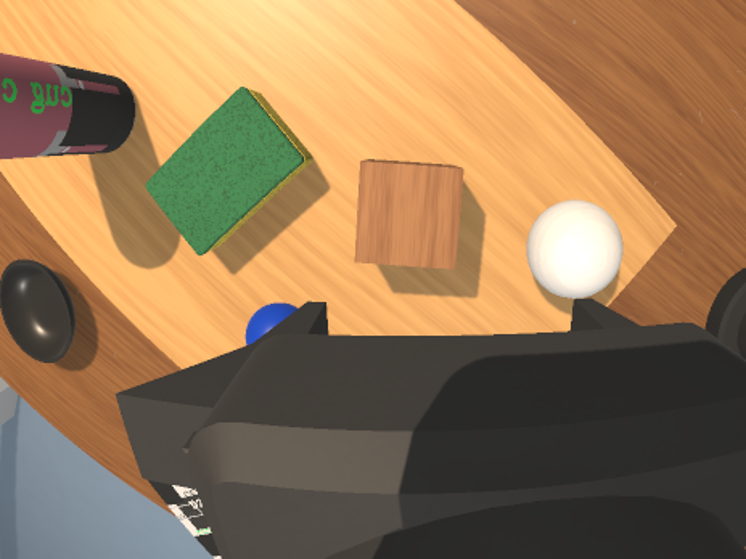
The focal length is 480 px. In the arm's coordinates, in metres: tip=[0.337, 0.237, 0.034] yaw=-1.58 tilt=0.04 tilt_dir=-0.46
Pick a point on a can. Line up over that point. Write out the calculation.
Can: at (29, 108)
Spot straight below the gripper: (431, 244)
Offset right in the image ≈ -0.192 m
Offset up in the image ≈ 0.073 m
Image right, in the arm's axes = (cos(yaw), sin(yaw)) = (cos(-1.58), sin(-1.58)) = (-0.009, -1.000)
Image up, in the arm's axes = (-sin(yaw), cos(yaw)) = (1.000, -0.009)
Move = offset right × image right + offset up × image up = -0.192 × (-0.009, -1.000) + 0.073 × (1.000, -0.009) = (0.075, 0.191) m
New position = tip + move = (0.337, 0.237) + (0.075, 0.191) = (0.412, 0.428) m
Length of the move = √(0.075² + 0.191²) = 0.205 m
Lined up before the move (within 0.02 m)? 0.205 ≥ 0.02, so no
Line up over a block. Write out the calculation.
Block: at (409, 214)
Spot straight below the gripper: (431, 244)
Offset right in the image ≈ -0.011 m
Offset up in the image ≈ 0.015 m
Image right, in the arm's axes = (cos(yaw), sin(yaw)) = (cos(-1.58), sin(-1.58)) = (-0.009, -1.000)
Image up, in the arm's axes = (-sin(yaw), cos(yaw)) = (1.000, -0.009)
Move = offset right × image right + offset up × image up = -0.011 × (-0.009, -1.000) + 0.015 × (1.000, -0.009) = (0.015, 0.011) m
New position = tip + move = (0.337, 0.237) + (0.015, 0.011) = (0.352, 0.248) m
Length of the move = √(0.015² + 0.011²) = 0.019 m
Lined up before the move (within 0.02 m)? 0.019 < 0.02, so yes
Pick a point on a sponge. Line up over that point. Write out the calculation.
Sponge: at (227, 171)
Spot straight below the gripper: (431, 244)
Offset right in the image ≈ -0.112 m
Offset up in the image ≈ 0.037 m
Image right, in the arm's axes = (cos(yaw), sin(yaw)) = (cos(-1.58), sin(-1.58)) = (-0.009, -1.000)
Image up, in the arm's axes = (-sin(yaw), cos(yaw)) = (1.000, -0.009)
Move = offset right × image right + offset up × image up = -0.112 × (-0.009, -1.000) + 0.037 × (1.000, -0.009) = (0.038, 0.112) m
New position = tip + move = (0.337, 0.237) + (0.038, 0.112) = (0.375, 0.349) m
Length of the move = √(0.038² + 0.112²) = 0.118 m
Lined up before the move (within 0.02 m)? 0.118 ≥ 0.02, so no
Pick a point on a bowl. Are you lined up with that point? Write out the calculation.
Bowl: at (37, 310)
Spot straight below the gripper: (431, 244)
Offset right in the image ≈ -0.307 m
Offset up in the image ≈ -0.068 m
Image right, in the arm's axes = (cos(yaw), sin(yaw)) = (cos(-1.58), sin(-1.58)) = (-0.009, -1.000)
Image up, in the arm's axes = (-sin(yaw), cos(yaw)) = (1.000, -0.009)
Move = offset right × image right + offset up × image up = -0.307 × (-0.009, -1.000) + (-0.068) × (1.000, -0.009) = (-0.065, 0.308) m
New position = tip + move = (0.337, 0.237) + (-0.065, 0.308) = (0.272, 0.545) m
Length of the move = √((-0.065)² + 0.308²) = 0.315 m
Lined up (within 0.02 m)? 0.315 ≥ 0.02, so no
